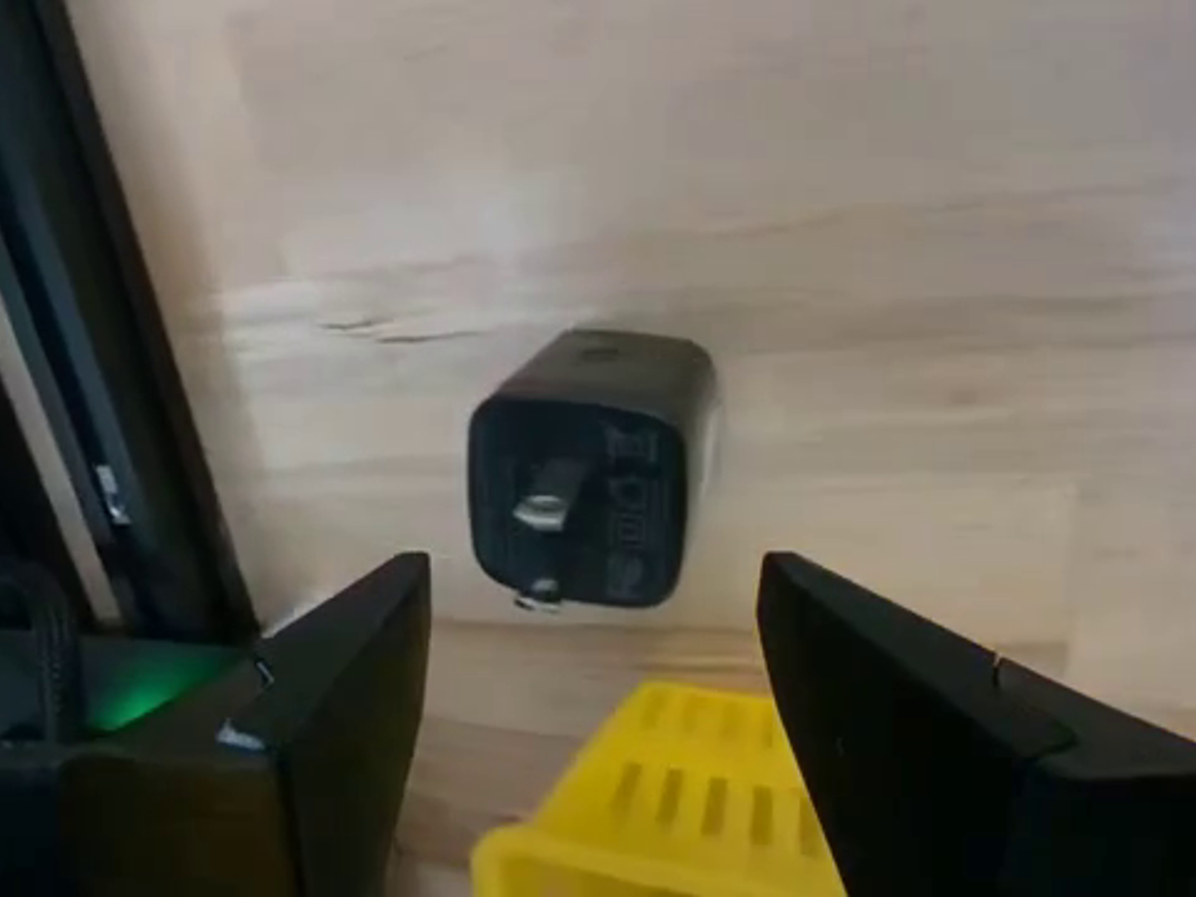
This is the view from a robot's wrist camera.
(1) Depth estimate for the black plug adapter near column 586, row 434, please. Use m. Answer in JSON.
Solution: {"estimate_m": 0.113}
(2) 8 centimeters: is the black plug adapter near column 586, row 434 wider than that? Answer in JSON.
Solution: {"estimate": false}
